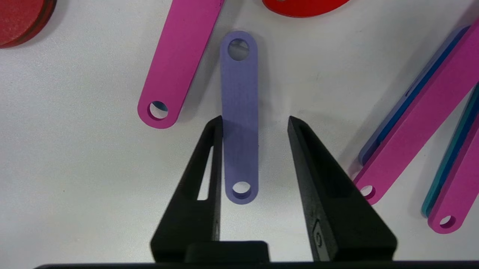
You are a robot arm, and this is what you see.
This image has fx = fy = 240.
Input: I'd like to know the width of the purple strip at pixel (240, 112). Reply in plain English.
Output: Measured across, the purple strip at pixel (240, 112) comes to 1.8 cm.
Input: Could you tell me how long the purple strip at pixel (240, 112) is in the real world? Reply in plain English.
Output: End to end, the purple strip at pixel (240, 112) spans about 8.7 cm.
